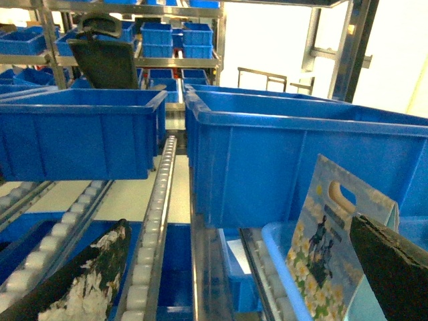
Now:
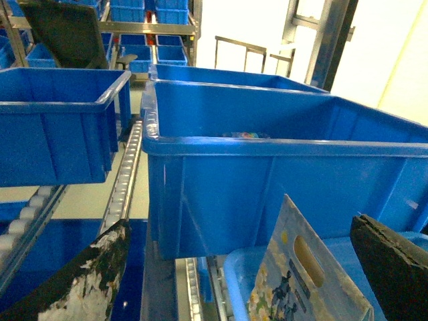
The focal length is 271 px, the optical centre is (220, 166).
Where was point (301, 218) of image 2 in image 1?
[334, 166]
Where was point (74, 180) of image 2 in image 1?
[122, 174]
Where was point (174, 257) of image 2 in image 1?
[218, 226]
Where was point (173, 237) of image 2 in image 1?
[218, 205]
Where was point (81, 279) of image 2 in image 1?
on the gripper
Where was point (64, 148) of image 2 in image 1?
[115, 146]
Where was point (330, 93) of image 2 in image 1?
[351, 104]
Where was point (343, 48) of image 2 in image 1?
[361, 64]
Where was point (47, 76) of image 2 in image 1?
[95, 95]
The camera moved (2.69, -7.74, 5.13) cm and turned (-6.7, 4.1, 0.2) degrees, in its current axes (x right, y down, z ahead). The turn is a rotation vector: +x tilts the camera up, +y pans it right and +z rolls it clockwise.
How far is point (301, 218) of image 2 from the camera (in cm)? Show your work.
Match in image 1: (334, 166)
Lens distortion: small
With the camera's turn undone = (334, 166) rotated by (6.7, -4.1, -0.2) degrees = (312, 134)
Shift in y = 134 - 218 = -84 px
Pixels from centre = 134 - 166 = -32 px
Depth = (focal length * move down - pixels from centre * move ahead) / shift = (271 * (-7.74) - (-32) * 5.13) / (-84) = (-2097.54 - (-164.16)) / (-84) = -1933.38 / (-84) = 23.0 cm
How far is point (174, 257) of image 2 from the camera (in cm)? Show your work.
Match in image 1: (218, 226)
Lens distortion: small
With the camera's turn undone = (218, 226) rotated by (6.7, -4.1, -0.2) degrees = (199, 194)
Shift in y = 194 - 257 = -63 px
Pixels from centre = 194 - 166 = 28 px
Depth = (focal length * move down - pixels from centre * move ahead) / shift = (271 * (-7.74) - 28 * 5.13) / (-63) = (-2097.54 - 143.64) / (-63) = -2241.18 / (-63) = 35.6 cm
